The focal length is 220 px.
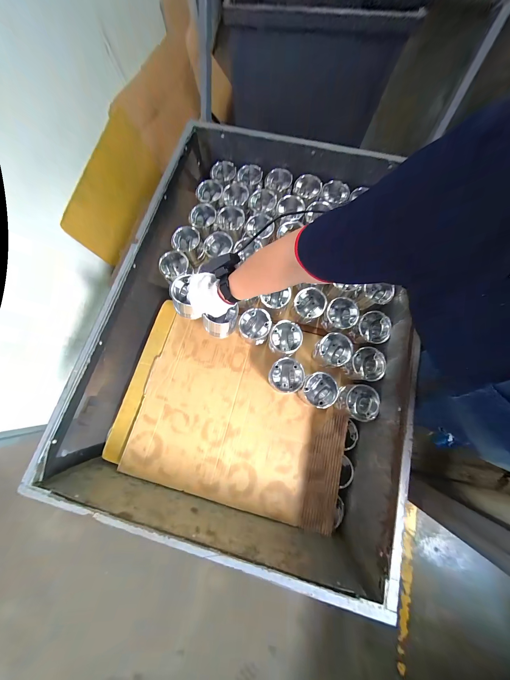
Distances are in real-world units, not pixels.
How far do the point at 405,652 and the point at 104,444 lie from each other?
4.906 ft

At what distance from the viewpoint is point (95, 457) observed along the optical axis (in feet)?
2.011

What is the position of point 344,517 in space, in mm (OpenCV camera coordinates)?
(240, 473, 574)

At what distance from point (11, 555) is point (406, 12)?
2.560m

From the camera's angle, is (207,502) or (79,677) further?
(79,677)

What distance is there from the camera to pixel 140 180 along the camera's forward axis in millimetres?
1326

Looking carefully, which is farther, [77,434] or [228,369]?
[77,434]

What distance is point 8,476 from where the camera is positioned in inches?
37.61

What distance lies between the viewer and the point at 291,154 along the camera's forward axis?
0.708 meters

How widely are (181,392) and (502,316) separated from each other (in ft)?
2.399

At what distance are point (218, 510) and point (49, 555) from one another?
1139 mm

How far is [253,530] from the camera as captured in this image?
521mm

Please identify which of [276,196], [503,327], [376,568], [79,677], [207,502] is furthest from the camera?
[79,677]

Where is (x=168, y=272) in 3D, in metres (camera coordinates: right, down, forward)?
(-0.272, -0.213, 0.675)

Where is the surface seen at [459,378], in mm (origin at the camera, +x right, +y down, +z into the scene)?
(395, 75, 416)

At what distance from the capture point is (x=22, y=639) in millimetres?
882

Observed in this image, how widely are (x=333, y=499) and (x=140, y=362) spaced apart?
694mm

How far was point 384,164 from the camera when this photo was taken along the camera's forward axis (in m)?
0.656

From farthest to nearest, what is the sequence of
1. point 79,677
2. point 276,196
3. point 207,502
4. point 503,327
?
point 79,677 > point 276,196 > point 207,502 > point 503,327

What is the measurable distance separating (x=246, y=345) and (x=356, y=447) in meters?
0.449

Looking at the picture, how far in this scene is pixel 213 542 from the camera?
44.1 centimetres

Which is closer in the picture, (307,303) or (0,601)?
(307,303)

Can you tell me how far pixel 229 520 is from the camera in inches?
20.30
